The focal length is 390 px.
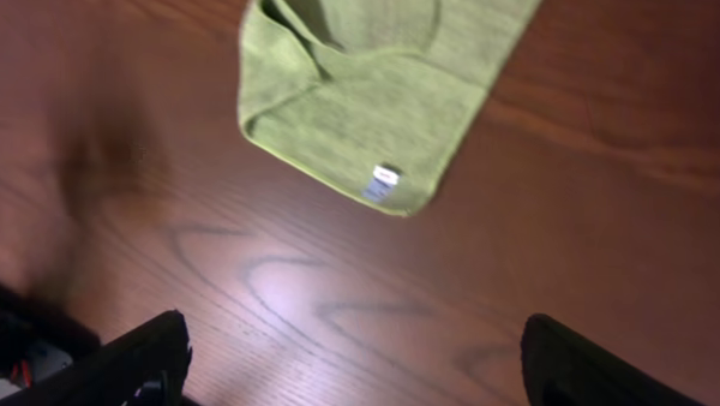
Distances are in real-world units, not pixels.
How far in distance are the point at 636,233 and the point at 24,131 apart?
66.9 cm

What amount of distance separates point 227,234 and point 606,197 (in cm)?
36.0

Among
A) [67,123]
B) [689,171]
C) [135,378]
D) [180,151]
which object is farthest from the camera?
[67,123]

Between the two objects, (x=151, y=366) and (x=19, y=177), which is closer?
(x=151, y=366)

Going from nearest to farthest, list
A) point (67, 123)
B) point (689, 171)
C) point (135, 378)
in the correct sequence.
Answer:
point (135, 378), point (689, 171), point (67, 123)

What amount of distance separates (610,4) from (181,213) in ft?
1.49

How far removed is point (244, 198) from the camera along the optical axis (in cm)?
40.4

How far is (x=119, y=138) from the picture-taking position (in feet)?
1.43

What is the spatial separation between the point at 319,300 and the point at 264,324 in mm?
67

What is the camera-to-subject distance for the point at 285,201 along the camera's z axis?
0.39 m

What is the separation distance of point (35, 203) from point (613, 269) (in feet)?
2.07

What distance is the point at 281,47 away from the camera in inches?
14.94

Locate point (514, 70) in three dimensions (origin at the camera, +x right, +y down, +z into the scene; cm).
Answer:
(13.7, -11.8, 34.8)

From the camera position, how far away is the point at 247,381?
40.8 centimetres

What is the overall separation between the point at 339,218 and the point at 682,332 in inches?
12.04

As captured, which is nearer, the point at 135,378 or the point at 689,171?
the point at 135,378

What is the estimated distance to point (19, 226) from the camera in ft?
1.54

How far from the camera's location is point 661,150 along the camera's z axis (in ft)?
1.07

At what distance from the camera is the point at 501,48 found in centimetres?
34.9

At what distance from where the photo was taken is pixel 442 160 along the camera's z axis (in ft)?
1.18

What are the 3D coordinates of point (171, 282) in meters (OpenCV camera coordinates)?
(-0.209, 0.088, 0.425)

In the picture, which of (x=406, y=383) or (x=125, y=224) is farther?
(x=125, y=224)

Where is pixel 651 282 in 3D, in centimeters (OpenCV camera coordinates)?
(24.3, 6.7, 32.9)
